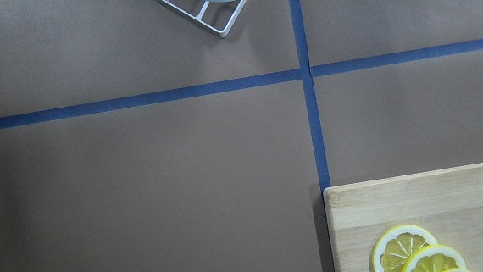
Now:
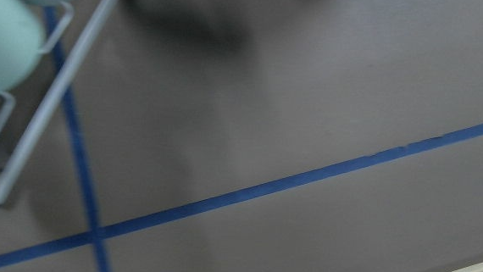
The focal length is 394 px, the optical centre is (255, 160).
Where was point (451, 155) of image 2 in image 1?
out of view
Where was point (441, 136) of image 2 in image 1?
out of view
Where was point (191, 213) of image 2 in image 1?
[387, 62]
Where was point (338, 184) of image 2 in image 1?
out of view
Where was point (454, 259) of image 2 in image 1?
out of view
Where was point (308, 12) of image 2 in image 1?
out of view
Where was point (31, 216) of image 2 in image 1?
[251, 50]
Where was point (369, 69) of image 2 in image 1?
out of view
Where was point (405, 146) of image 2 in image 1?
out of view
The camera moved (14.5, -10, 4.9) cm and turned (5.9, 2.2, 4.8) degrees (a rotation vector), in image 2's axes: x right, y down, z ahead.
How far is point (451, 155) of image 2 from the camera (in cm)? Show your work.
Same point in image 1: out of view, so can't triangulate
Estimated depth ≈ 33.6 cm
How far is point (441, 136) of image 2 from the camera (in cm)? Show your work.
Same point in image 1: out of view, so can't triangulate
Estimated depth ≈ 33.7 cm
